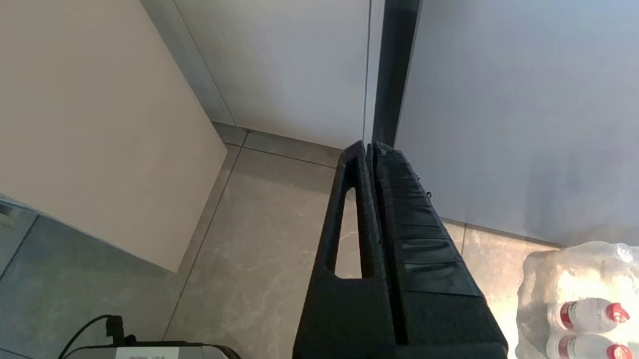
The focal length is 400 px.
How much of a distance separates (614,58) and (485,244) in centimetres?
57.5

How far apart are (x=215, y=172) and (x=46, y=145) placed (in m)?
0.436

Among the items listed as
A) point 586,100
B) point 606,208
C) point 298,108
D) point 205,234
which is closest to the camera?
point 586,100

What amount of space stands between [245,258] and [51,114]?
517mm

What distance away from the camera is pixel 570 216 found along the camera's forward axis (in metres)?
0.684

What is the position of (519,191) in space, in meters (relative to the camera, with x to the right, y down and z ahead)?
(0.345, 0.021, 0.660)

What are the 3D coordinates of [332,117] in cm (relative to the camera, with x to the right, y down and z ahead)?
(2.5, -12.2, 76.7)

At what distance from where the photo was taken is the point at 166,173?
0.697m

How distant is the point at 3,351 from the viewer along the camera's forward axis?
85.0cm

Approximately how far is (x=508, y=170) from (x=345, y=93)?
29.8 cm

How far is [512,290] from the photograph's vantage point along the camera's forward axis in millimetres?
833

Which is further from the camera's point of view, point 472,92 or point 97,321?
point 97,321

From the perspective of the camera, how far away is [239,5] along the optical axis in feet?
1.833

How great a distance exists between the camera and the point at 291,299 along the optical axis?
0.842 m

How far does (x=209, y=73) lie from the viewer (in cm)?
75.1

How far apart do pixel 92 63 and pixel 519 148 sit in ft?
1.867

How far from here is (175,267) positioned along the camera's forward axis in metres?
0.802

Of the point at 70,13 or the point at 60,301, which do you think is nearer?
the point at 70,13

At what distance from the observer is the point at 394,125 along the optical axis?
0.595 meters

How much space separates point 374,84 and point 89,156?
16.51 inches

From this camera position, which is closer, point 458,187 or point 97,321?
point 458,187

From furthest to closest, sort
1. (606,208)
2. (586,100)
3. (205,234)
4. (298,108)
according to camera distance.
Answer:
(205,234) > (298,108) > (606,208) > (586,100)

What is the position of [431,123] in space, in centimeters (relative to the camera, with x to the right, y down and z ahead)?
(16.0, -8.0, 55.1)
